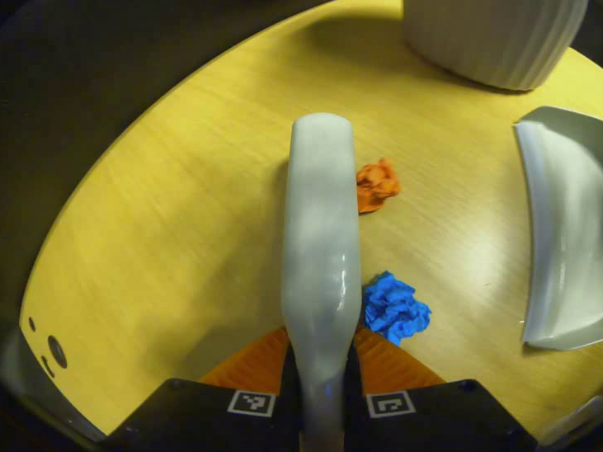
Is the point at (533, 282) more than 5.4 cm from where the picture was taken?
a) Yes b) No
a
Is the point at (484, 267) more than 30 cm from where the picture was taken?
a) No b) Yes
a
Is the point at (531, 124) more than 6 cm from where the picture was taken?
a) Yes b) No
a
